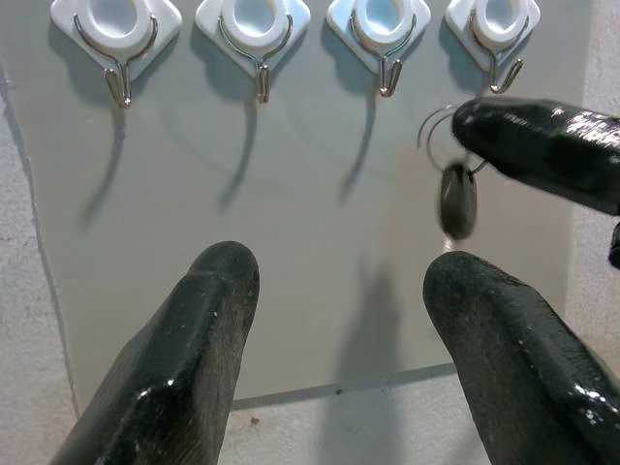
Q: Is the point at 222,413 farther from the camera than the point at 205,155? Answer in JSON.
A: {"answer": false}
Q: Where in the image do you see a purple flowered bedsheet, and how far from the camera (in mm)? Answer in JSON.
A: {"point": null, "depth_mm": null}
Q: Locate a hook and estimate the distance from the camera (mm). Answer in JSON.
A: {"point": [496, 87], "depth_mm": 216}
